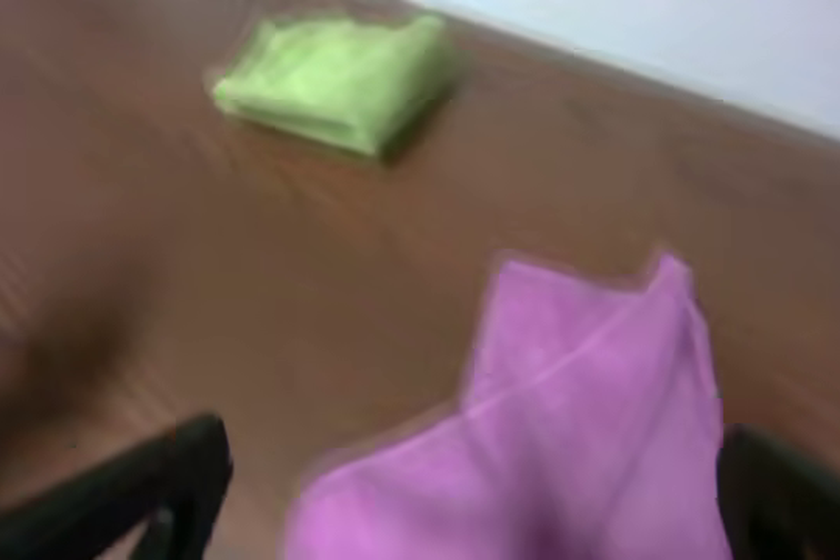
Horizontally in the frame, is the hand to the right or left of the lavender cloth @ (x=562, y=473)?
A. left B. right
A

Which way must the green cloth @ (x=335, y=78) move to reach the lavender cloth @ (x=562, y=473), left or right?
A. left B. right
B

On the screen, to get to the lavender cloth @ (x=562, y=473), which vertical direction does the green cloth @ (x=335, y=78) need to take?
A. down B. up
A

Is a 20 centimeters forward movement of the gripper going to overshoot the green cloth @ (x=335, y=78) with the fingertips?
A. Yes B. No
B

To reach where the lavender cloth @ (x=562, y=473) sits, must the green cloth @ (x=335, y=78) move closer to the camera or farther from the camera?
A. farther B. closer
B

